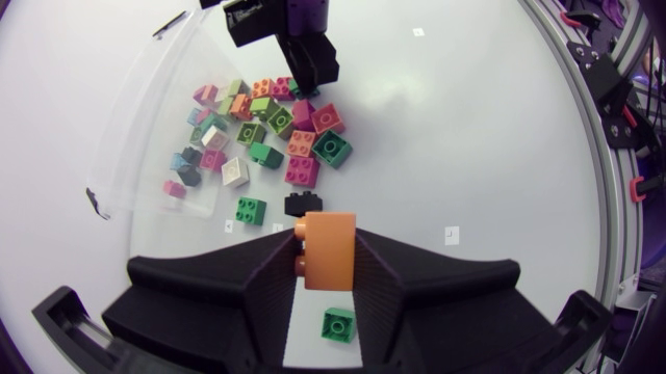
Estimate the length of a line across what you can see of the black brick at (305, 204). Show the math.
Real size ≈ 4.0 cm
Edge pixels: (284, 204), (322, 204)
Apparent size = 322 − 284 = 38 px
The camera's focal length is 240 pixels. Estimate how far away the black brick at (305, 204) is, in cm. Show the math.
Depth = focal length × real size / apparent size = 240 × 4.0 / 38 = 25.3 cm
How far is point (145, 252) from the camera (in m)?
0.388
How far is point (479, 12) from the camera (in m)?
0.256
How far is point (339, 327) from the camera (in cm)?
20.1
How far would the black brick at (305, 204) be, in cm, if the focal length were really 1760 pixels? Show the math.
Depth = focal length × real size / apparent size = 1760 × 4.0 / 38 = 185.3 cm
